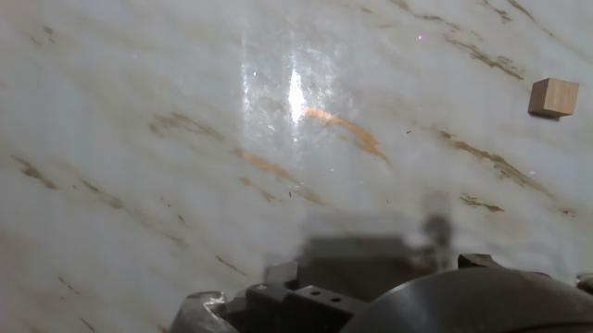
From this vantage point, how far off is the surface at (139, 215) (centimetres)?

It's roughly 42.9 cm from the lens.

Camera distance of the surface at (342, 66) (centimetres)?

The camera is 42.5 cm from the surface at (342, 66).

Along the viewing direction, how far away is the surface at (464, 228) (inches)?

16.9 in.

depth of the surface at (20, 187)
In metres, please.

0.429 m from the camera.

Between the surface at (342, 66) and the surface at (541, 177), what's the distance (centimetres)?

Roughly 23.1 cm in a straight line.

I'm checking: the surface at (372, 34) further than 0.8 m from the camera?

no

